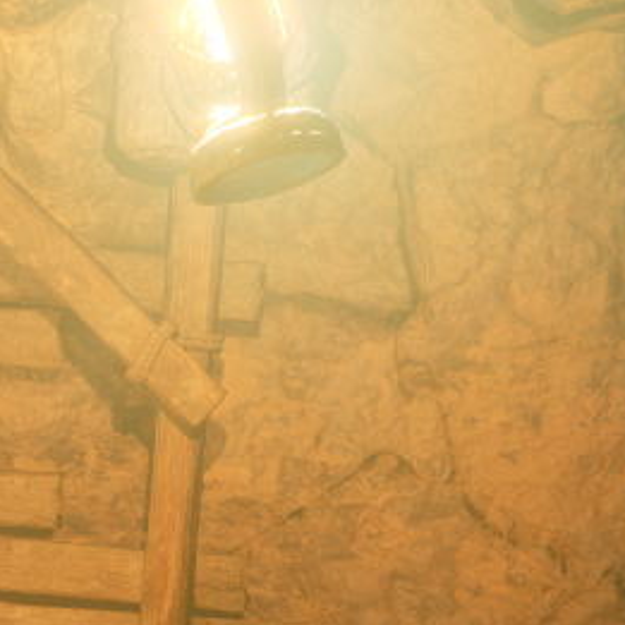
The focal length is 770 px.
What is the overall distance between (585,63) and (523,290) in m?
0.92

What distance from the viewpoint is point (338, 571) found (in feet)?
12.2

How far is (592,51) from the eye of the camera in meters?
3.23

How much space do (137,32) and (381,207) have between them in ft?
4.46

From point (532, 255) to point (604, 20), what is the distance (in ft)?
3.05

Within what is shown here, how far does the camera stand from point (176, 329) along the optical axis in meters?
2.93

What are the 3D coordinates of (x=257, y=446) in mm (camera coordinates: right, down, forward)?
(-277, 678, 3720)

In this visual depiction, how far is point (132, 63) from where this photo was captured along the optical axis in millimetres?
2818

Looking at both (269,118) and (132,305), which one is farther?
(132,305)

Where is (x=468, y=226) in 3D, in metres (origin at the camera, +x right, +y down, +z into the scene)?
(0.68, -0.34, 3.57)

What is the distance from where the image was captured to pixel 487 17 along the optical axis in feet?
10.9

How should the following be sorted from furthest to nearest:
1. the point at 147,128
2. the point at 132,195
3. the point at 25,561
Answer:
the point at 132,195 > the point at 25,561 > the point at 147,128

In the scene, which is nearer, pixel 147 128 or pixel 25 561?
pixel 147 128

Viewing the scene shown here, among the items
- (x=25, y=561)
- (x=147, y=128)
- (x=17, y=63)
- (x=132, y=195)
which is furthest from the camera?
(x=132, y=195)

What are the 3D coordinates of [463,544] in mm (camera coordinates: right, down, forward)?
(733, 1146, 3647)

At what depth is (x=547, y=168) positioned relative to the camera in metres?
3.49

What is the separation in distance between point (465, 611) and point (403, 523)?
54 cm

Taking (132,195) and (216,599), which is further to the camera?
(132,195)

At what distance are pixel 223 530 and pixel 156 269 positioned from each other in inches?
54.4

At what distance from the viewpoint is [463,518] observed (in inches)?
144

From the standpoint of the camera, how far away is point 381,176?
3.68 metres

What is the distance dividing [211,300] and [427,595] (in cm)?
183

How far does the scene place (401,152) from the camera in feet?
12.0
